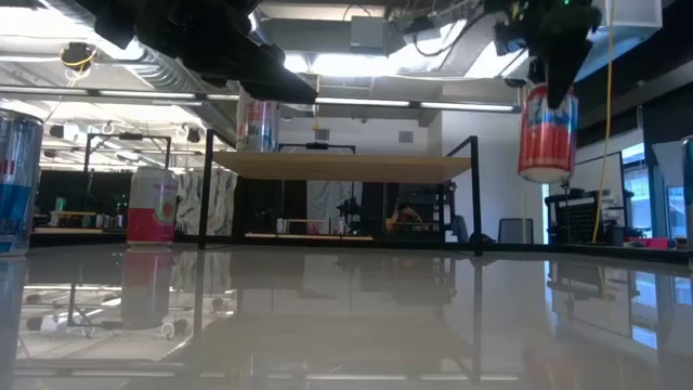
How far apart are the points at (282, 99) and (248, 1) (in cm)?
9.4
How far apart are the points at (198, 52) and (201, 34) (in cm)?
1.4
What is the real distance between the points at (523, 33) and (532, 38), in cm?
2.9
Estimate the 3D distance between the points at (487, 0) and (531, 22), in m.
0.080
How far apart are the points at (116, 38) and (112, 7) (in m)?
0.031
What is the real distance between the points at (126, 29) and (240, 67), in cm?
17.3
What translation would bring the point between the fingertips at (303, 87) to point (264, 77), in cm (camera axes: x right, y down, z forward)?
-2.7, 0.2, -3.3
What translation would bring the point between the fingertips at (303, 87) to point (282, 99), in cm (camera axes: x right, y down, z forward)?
-2.7, -0.1, 4.3
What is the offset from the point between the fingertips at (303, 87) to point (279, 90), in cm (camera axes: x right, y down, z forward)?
-2.9, -0.9, 4.1
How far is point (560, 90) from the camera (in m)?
0.436
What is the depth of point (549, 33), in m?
0.455
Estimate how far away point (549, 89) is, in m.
0.441
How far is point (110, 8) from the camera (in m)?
0.333
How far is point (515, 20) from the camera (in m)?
0.455
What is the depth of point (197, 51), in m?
0.271
